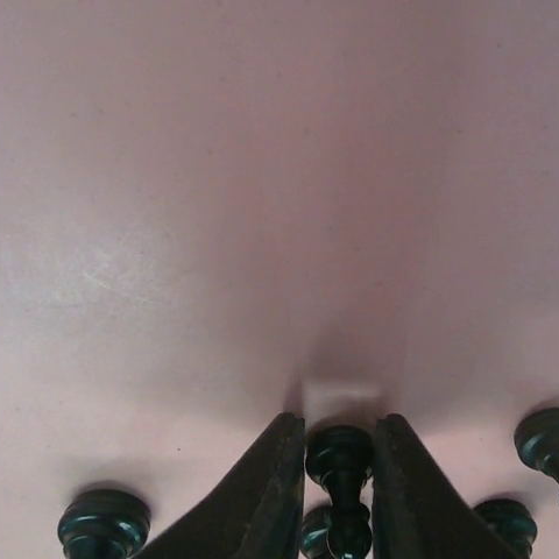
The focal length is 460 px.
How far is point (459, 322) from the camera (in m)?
0.085
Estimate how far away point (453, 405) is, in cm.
9.6
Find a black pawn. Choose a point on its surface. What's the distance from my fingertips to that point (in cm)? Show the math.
Where the fingertips would meet: at (344, 440), depth ≈ 9.5 cm
Black pawn: at (104, 524), depth ≈ 10.0 cm
Ahead = object depth − fingertip depth = 10.0 − 9.5 = 0.5 cm
Right of the fingertips ≈ -5.3 cm
Down from the fingertips ≈ 2.1 cm
Total distance = √(ahead² + right² + down²) = √(0.5² + (-5.3)² + 2.1²) = 5.7 cm
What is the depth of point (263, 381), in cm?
9.0
